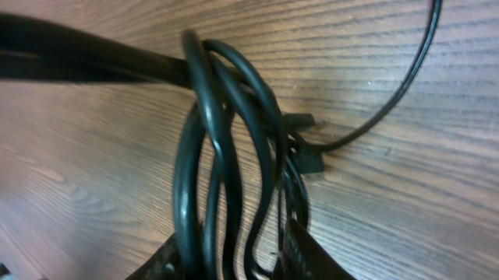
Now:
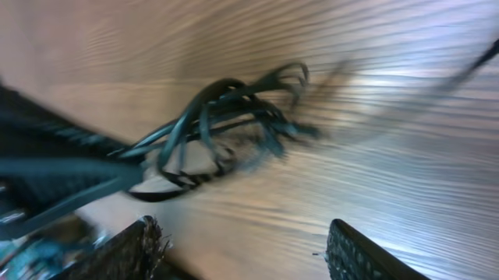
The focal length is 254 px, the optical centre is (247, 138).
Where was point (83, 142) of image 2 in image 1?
moved
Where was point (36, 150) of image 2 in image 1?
moved
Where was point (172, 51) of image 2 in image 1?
[156, 46]
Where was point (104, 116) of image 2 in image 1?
[39, 112]
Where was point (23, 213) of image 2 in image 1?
moved
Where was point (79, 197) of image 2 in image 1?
moved
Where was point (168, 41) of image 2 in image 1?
[152, 32]
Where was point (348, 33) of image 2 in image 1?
[441, 69]
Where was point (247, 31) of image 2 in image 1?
[276, 38]
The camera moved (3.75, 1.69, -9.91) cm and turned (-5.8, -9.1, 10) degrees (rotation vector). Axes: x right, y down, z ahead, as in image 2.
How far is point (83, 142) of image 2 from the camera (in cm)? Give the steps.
Match in image 1: it moved, so can't triangulate
Depth by eye ≈ 12.7 cm
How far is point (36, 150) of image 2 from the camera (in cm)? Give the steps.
Match in image 1: it moved, so can't triangulate
Depth by eye ≈ 11.2 cm
